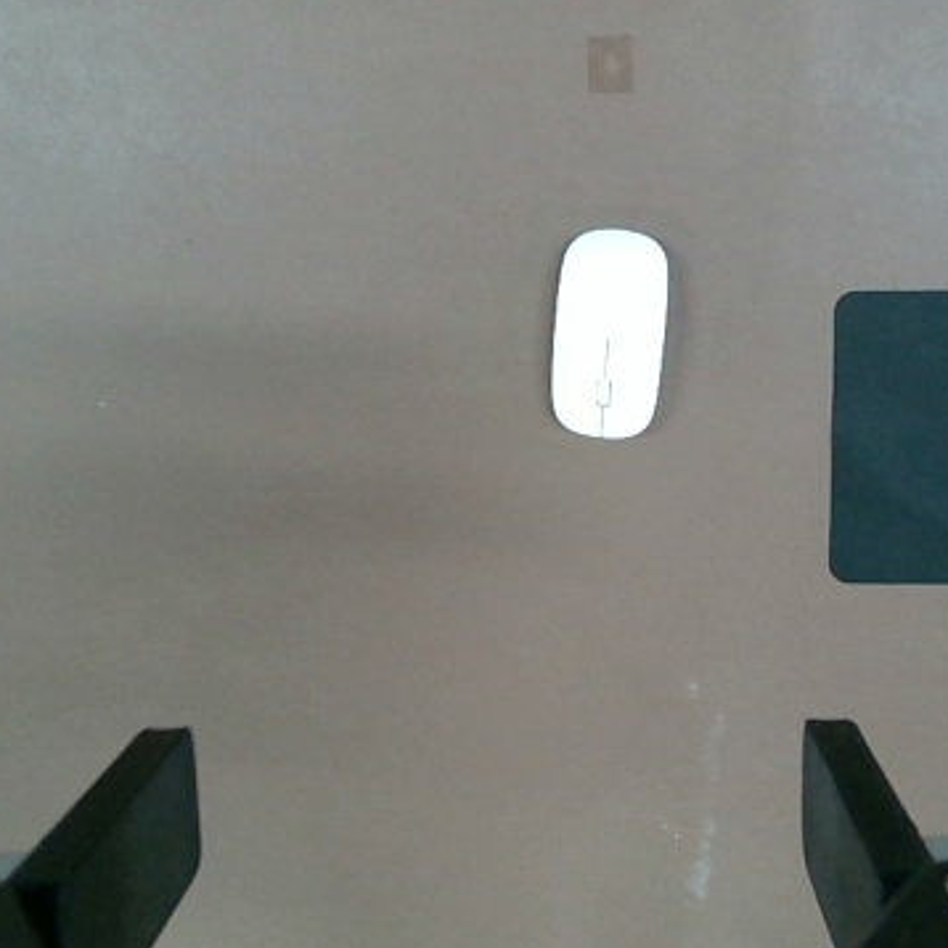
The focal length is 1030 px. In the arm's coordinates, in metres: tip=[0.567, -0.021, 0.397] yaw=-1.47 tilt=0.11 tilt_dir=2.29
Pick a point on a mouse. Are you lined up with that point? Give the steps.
Mouse: at (610, 297)
Where the gripper would land: (615, 362)
Offset right in the image ≈ -0.003 m
Offset up in the image ≈ 0.034 m
Image right, in the arm's axes = (cos(yaw), sin(yaw)) = (cos(-1.47), sin(-1.47)) = (0.101, -0.995)
Image up, in the arm's axes = (-sin(yaw), cos(yaw)) = (0.995, 0.101)
Move = offset right * image right + offset up * image up = -0.003 * (0.101, -0.995) + 0.034 * (0.995, 0.101) = (0.034, 0.006) m
Target = tip + move = (0.567, -0.021) + (0.034, 0.006) = (0.601, -0.015) m
Distance to move = sqrt(0.034^2 + 0.006^2) = 0.035 m
Lined up (within 0.02 m)? 0.035 >= 0.02, so no
